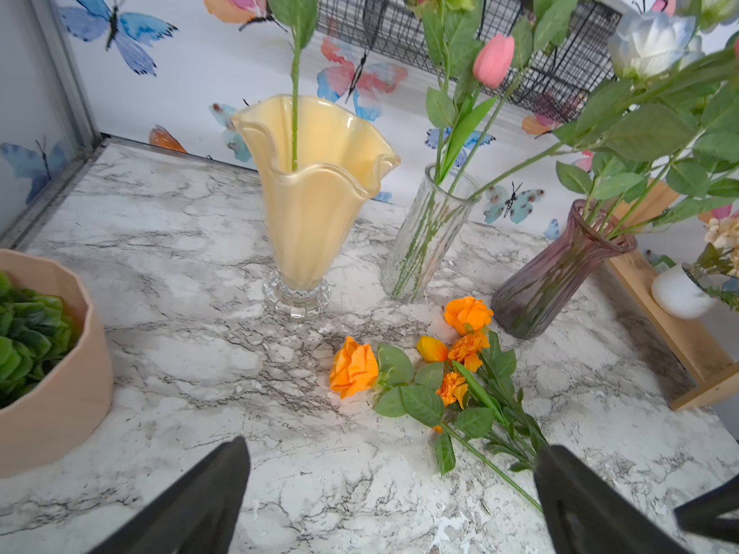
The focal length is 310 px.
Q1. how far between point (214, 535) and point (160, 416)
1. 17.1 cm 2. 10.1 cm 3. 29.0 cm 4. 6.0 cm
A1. 3.

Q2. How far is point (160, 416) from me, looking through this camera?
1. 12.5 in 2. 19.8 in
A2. 1.

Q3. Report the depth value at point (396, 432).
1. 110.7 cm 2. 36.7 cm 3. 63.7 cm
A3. 2.

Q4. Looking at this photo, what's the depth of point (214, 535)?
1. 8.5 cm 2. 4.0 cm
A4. 1.

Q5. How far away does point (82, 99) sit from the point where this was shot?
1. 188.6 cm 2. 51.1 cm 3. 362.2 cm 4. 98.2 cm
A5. 2.

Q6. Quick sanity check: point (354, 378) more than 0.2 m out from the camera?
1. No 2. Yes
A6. 2.

